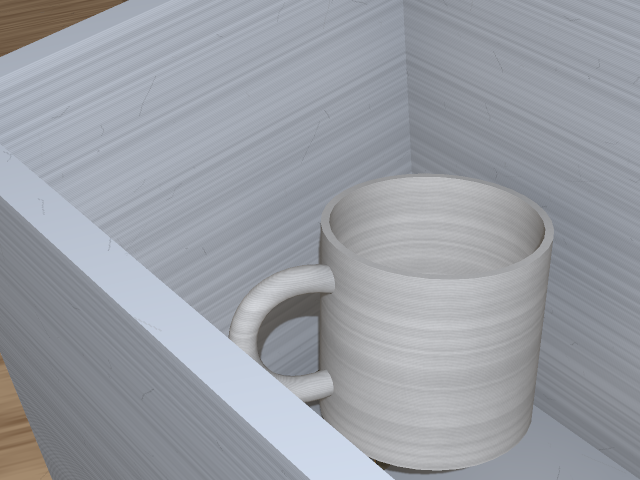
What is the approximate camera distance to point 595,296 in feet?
1.36

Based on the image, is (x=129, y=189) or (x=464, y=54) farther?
(x=464, y=54)

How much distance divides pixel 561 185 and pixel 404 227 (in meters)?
0.06

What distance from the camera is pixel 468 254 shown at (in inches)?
16.77

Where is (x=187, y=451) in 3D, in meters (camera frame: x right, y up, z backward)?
(-0.031, -0.049, -0.253)

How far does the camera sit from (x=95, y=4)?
0.83 m

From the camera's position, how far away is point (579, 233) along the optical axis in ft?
1.33

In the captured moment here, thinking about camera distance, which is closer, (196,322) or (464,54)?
(196,322)

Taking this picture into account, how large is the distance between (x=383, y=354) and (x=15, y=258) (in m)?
0.13

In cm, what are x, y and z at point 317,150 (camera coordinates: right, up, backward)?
(-0.1, 3.5, -42.6)

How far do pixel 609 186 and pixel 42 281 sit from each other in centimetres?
20.1

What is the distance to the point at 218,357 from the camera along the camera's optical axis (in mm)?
224

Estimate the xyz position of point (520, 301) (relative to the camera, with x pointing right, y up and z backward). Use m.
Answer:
(0.067, -0.020, -0.360)

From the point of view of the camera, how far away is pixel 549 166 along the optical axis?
0.40 meters

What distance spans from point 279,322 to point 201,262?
0.06 m

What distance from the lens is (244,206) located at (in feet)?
1.36

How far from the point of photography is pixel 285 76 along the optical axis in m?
0.40

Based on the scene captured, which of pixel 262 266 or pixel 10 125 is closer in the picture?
pixel 10 125

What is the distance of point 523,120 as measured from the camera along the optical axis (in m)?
0.40

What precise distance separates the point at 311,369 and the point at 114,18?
205mm

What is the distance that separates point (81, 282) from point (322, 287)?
129 mm

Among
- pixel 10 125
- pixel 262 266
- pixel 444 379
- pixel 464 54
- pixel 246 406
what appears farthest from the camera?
pixel 262 266

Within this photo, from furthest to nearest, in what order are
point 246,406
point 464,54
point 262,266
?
1. point 262,266
2. point 464,54
3. point 246,406
